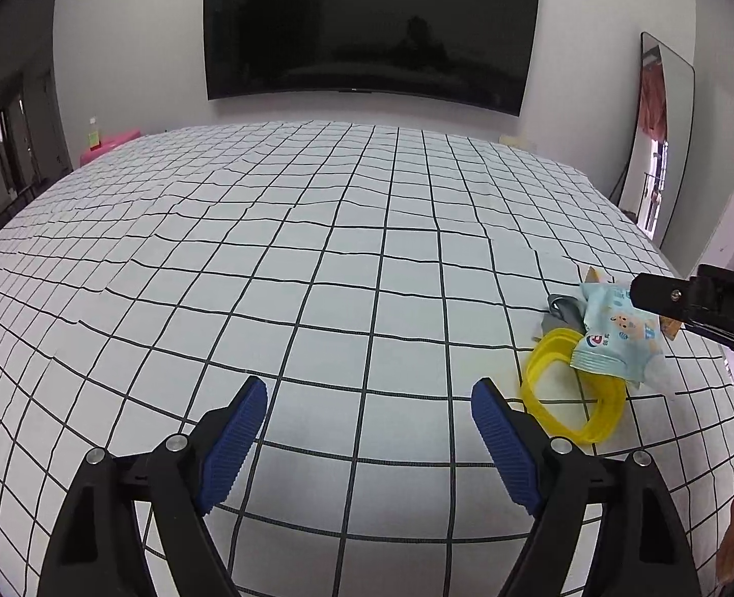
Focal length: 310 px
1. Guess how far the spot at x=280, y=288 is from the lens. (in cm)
Roughly 21.3 centimetres
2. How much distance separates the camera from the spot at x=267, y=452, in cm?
Roughly 13.2 centimetres
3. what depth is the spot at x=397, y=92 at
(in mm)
Roughly 1085 millimetres
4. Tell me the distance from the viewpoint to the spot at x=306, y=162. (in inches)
Roughly 15.2 inches
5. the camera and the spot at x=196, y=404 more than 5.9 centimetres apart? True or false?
True
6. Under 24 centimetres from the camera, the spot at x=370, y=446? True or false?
True
